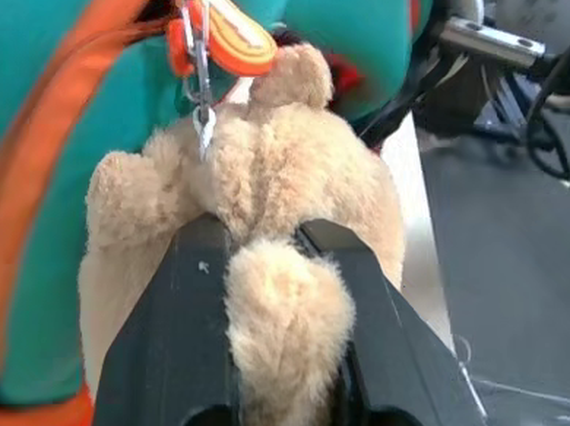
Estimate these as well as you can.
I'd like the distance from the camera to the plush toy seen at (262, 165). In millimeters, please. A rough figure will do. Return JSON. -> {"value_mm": 94}
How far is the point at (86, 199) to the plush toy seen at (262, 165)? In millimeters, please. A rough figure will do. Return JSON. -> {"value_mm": 32}
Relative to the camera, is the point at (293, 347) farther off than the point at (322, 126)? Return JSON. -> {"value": false}
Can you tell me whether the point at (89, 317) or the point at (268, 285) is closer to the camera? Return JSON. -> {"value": "point at (268, 285)"}
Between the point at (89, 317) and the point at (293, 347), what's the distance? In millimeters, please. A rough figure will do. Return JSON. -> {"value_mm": 51}
